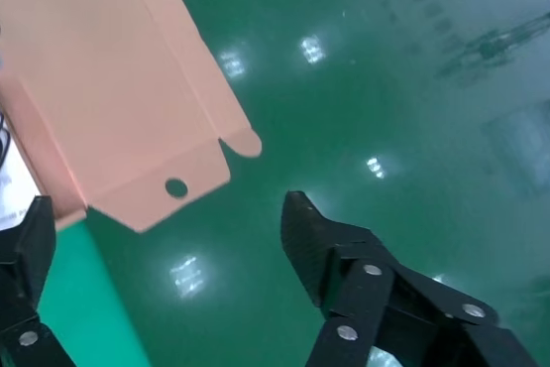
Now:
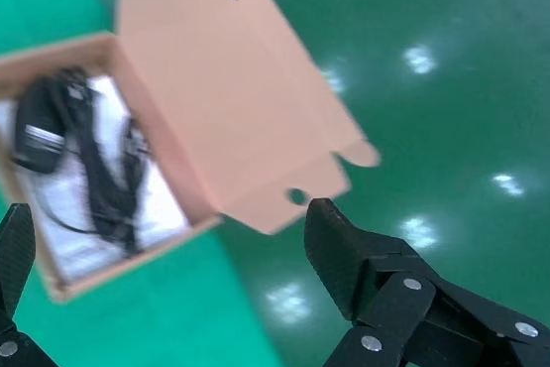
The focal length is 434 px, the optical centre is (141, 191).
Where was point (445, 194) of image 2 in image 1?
[325, 187]
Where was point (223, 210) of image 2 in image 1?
[92, 203]
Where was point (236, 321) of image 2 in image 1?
[106, 329]
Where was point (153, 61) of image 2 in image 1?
[14, 19]
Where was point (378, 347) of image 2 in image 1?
on the gripper
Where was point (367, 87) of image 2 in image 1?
[258, 73]
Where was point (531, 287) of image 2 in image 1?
hidden
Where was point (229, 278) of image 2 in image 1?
[101, 279]
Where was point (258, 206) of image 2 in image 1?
[132, 200]
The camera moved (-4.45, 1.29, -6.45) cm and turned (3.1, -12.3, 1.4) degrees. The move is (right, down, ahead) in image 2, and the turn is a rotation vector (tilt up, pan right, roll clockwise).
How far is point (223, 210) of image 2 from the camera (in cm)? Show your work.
Same point in image 1: (92, 203)
Lens distortion: small
Corrected for the turn = (92, 203) rotated by (-3.1, 12.3, -1.4) degrees = (186, 227)
Parallax in x = 186 - 223 = -37 px
Pixels from centre = 186 - 141 = 45 px
Depth = (focal length * move right - pixels from centre * move ahead) / parallax = (434 * (-4.45) - 45 * (-6.45)) / (-37) = (-1931.3 - (-290.25)) / (-37) = -1641.05 / (-37) = 44.4 cm
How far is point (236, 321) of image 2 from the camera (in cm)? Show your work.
Same point in image 1: (106, 329)
Lens distortion: small
Corrected for the turn = (106, 329) rotated by (-3.1, 12.3, -1.4) degrees = (204, 356)
Parallax in y = 356 - 321 = 35 px
Pixels from centre = 356 - 191 = 165 px
Depth = (focal length * move down - pixels from centre * move ahead) / parallax = (434 * 1.29 - 165 * (-6.45)) / 35 = (559.86 - (-1064.25)) / 35 = 1624.11 / 35 = 46.4 cm
